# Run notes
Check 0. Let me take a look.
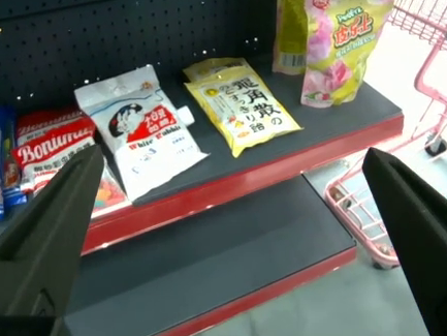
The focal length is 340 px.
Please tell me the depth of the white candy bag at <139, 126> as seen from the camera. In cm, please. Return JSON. {"estimate_cm": 52.4}
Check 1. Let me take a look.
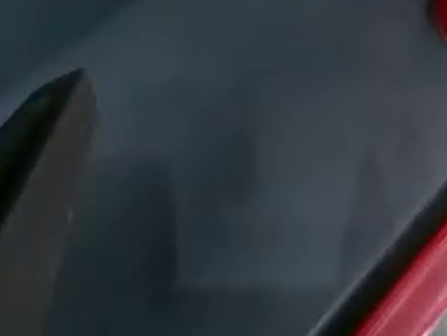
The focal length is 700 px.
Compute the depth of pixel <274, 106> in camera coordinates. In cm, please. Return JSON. {"estimate_cm": 25.3}
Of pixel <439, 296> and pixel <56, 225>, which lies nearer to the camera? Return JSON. {"estimate": "pixel <56, 225>"}
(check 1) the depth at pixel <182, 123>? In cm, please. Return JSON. {"estimate_cm": 25.2}
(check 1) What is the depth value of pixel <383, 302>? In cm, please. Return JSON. {"estimate_cm": 22.6}
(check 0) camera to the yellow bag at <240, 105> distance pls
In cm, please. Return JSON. {"estimate_cm": 58.6}
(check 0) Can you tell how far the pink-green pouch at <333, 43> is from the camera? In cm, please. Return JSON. {"estimate_cm": 56.0}
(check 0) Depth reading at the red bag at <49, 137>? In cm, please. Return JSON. {"estimate_cm": 49.4}
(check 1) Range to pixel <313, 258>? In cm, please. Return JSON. {"estimate_cm": 23.0}
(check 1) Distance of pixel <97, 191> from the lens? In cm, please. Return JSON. {"estimate_cm": 24.2}
